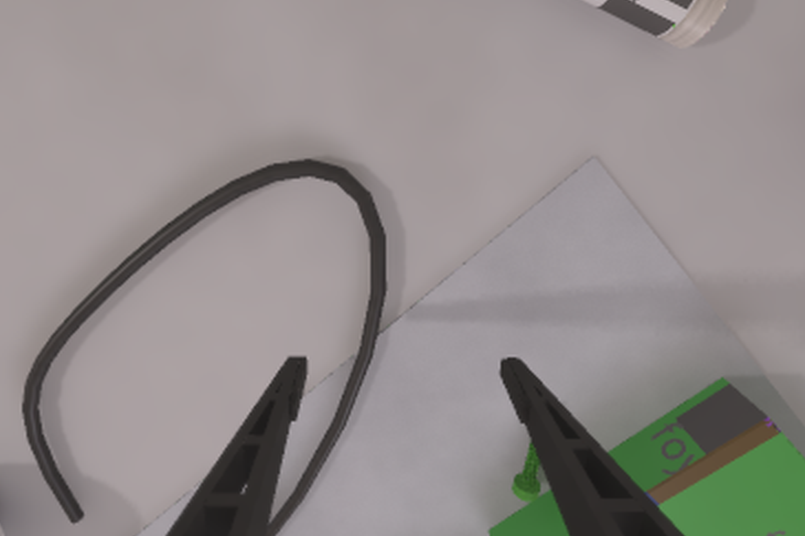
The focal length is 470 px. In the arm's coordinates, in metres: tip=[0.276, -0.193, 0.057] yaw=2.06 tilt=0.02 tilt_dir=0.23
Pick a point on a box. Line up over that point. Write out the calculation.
Box: at (735, 526)
Going straight down, the gripper lands at: (398, 313)
Gap right in the picture ≈ 0.134 m
Gap up in the picture ≈ -0.079 m
Picture right, in the arm's axes = (cos(yaw), sin(yaw)) = (cos(2.06), sin(2.06)) = (-0.470, 0.883)
Picture up, in the arm's axes = (-sin(yaw), cos(yaw)) = (-0.883, -0.470)
Move = gap right · picture right + gap up · picture up = 0.134 · (-0.470, 0.883) + (-0.079) · (-0.883, -0.470) = (0.007, 0.155) m
Target = tip + move = (0.276, -0.193) + (0.007, 0.155) = (0.283, -0.038) m
Length of the move = √(0.007² + 0.155²) = 0.155 m
Lined up before the move (within 0.02 m)? 0.155 ≥ 0.02, so no
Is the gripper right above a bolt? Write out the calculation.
Bolt: at (526, 477)
Going straight down, the gripper lands at: (398, 313)
Gap right in the picture ≈ 0.057 m
Gap up in the picture ≈ -0.074 m
Picture right, in the arm's axes = (cos(yaw), sin(yaw)) = (cos(2.06), sin(2.06)) = (-0.470, 0.883)
Picture up, in the arm's axes = (-sin(yaw), cos(yaw)) = (-0.883, -0.470)
Move = gap right · picture right + gap up · picture up = 0.057 · (-0.470, 0.883) + (-0.074) · (-0.883, -0.470) = (0.039, 0.085) m
Target = tip + move = (0.276, -0.193) + (0.039, 0.085) = (0.315, -0.108) m
Length of the move = √(0.039² + 0.085²) = 0.094 m
Lined up (within 0.02 m)? 0.094 ≥ 0.02, so no
